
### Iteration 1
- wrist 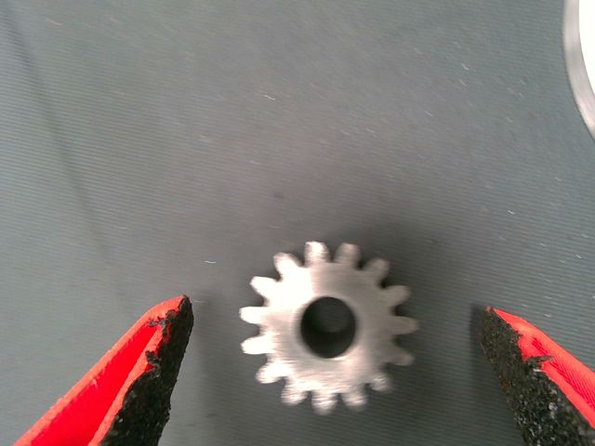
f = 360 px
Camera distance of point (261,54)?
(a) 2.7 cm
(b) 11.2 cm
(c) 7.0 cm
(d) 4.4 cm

b


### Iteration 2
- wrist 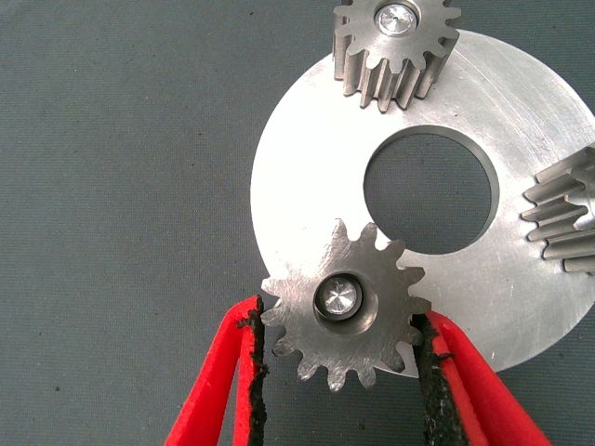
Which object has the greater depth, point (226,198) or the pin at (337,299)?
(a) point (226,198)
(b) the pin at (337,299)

a

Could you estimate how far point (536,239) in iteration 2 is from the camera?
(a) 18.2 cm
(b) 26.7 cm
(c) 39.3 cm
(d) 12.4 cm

d

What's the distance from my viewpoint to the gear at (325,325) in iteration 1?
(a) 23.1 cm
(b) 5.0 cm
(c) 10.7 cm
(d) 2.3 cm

c

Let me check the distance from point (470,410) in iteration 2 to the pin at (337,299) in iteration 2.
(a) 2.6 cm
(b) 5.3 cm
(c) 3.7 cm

c

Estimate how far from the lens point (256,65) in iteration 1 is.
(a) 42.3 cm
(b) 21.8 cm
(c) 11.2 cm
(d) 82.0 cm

c

